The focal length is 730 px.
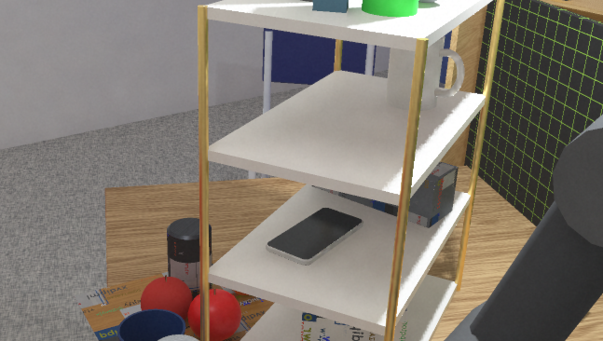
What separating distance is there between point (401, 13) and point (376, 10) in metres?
0.025

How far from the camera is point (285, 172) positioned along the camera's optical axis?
2.567 feet

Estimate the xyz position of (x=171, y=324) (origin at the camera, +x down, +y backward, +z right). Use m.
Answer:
(0.203, -0.969, -0.171)

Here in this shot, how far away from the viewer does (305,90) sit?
1036 mm

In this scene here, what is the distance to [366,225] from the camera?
3.323 ft

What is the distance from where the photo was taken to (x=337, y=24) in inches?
27.74

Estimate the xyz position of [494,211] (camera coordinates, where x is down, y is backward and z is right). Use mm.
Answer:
(82, -1466, 389)

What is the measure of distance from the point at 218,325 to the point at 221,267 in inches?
5.68

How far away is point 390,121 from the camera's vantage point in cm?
93.3

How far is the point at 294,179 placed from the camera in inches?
30.74

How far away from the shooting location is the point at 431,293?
3.779 feet

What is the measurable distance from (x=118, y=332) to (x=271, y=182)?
0.667 meters

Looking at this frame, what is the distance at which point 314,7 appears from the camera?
0.760 meters
